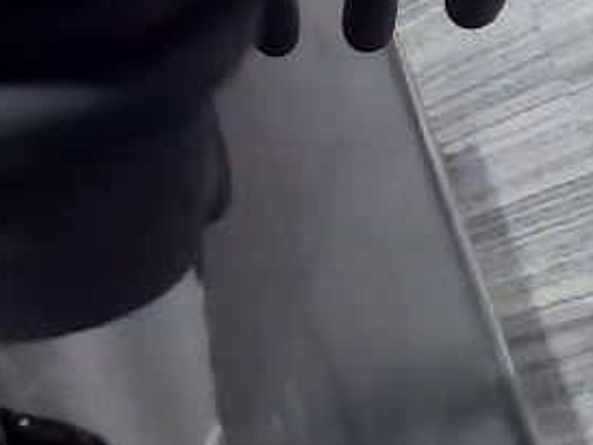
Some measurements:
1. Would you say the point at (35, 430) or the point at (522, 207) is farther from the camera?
point at (522, 207)
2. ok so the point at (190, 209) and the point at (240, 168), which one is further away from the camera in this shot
point at (240, 168)
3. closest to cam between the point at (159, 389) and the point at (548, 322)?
point at (159, 389)
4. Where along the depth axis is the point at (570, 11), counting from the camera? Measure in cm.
59.7
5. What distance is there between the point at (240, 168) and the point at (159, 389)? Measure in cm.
12.9
